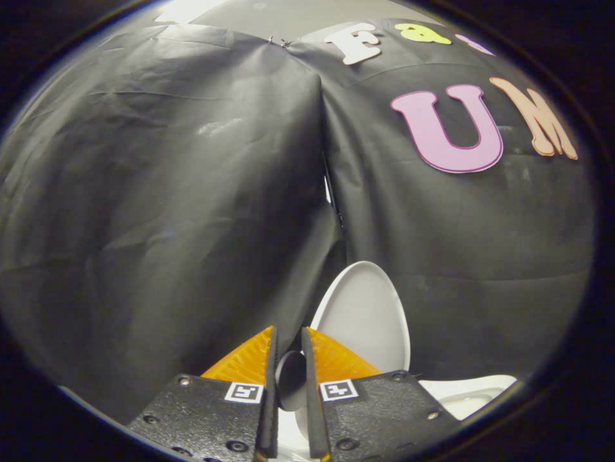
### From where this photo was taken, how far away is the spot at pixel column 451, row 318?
About 37.3 cm.

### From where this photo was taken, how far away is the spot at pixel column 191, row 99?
About 35.6 cm.

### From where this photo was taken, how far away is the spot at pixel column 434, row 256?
About 42.0 cm.

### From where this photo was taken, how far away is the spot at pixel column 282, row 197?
About 41.0 cm.

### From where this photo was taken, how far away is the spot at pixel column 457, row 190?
About 38.5 cm.

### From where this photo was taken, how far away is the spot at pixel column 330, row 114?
About 55.8 cm.

